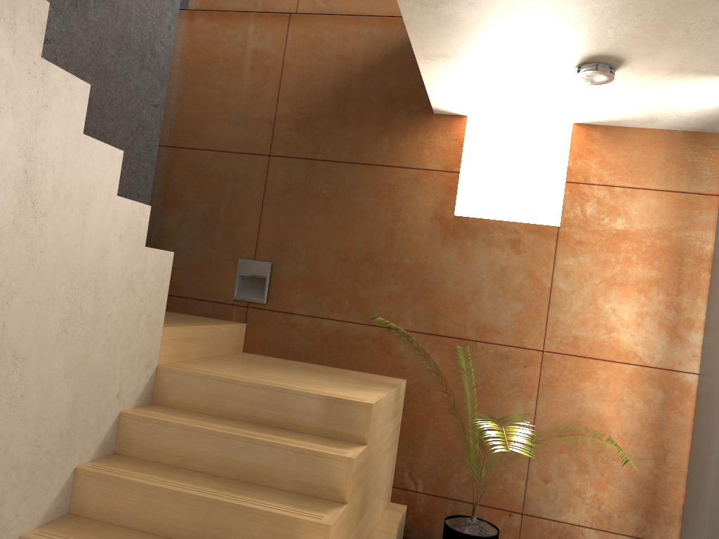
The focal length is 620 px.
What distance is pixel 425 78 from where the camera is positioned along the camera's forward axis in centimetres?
319

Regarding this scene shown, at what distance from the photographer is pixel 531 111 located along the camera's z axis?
136 inches

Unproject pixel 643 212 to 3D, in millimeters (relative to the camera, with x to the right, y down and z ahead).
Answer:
(1574, -317, 3452)

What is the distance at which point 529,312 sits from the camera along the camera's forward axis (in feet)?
11.6

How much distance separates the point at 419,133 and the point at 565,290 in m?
1.26

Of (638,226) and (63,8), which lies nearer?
(63,8)

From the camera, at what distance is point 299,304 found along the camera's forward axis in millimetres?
3853

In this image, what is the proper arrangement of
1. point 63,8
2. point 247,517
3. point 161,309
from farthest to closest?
point 63,8, point 161,309, point 247,517

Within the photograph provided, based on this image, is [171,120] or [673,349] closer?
[673,349]

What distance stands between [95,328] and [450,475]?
7.07 ft

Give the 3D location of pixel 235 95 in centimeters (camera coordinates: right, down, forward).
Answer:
(-80, -113, 404)

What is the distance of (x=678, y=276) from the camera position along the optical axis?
3390mm

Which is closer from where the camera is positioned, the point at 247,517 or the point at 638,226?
the point at 247,517

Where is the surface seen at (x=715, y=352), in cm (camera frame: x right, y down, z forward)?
(178, 42, 312)

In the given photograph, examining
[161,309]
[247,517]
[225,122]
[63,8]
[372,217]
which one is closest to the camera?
[247,517]

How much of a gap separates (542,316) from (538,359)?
25cm

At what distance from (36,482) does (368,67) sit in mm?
2863

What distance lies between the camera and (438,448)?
142 inches

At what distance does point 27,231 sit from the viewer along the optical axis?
6.70 feet

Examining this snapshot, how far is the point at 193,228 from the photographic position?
159 inches

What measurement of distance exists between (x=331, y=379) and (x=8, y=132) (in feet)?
6.29

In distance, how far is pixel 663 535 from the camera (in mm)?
3319

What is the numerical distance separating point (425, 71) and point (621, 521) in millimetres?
2603
